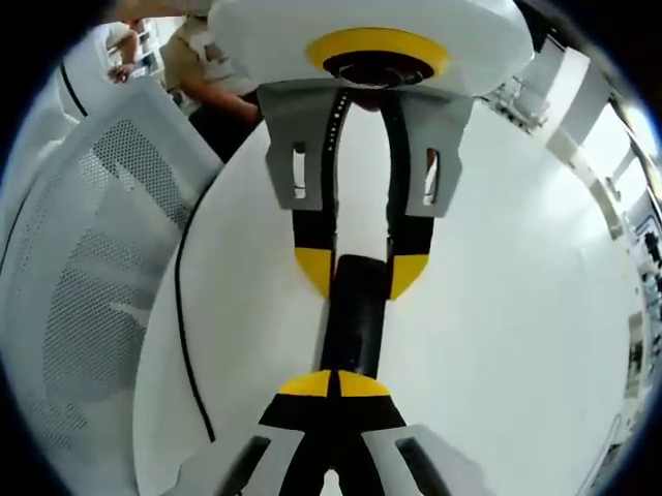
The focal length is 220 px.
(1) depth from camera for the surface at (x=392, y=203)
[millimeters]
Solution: 111 millimeters
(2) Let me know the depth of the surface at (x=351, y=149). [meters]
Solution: 0.230 meters
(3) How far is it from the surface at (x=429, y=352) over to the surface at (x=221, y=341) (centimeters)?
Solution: 16.0 centimeters
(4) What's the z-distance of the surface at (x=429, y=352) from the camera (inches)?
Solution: 5.8 inches
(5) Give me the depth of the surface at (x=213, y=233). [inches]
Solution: 7.1 inches
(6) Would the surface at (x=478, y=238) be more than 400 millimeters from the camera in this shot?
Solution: No
